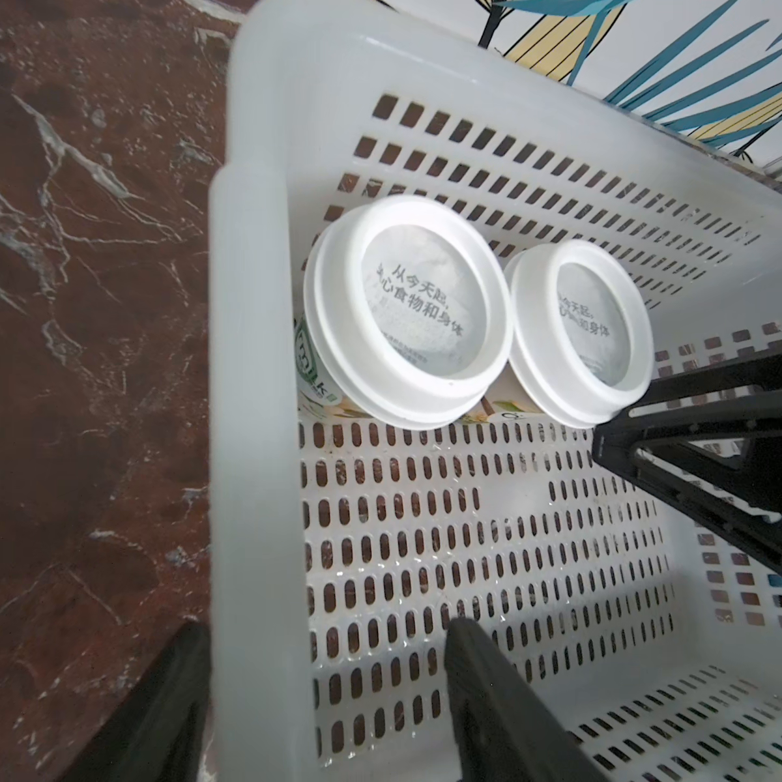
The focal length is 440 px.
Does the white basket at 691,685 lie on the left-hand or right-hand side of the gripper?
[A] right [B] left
[A] right
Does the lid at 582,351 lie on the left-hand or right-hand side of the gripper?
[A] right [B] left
[A] right
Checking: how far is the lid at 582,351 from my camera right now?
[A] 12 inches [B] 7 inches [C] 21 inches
[B] 7 inches
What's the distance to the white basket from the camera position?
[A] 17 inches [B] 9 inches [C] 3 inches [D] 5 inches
[B] 9 inches
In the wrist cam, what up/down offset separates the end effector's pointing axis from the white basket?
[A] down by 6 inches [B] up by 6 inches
[A] down by 6 inches
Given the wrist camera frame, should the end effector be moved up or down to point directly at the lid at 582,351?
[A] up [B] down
[A] up
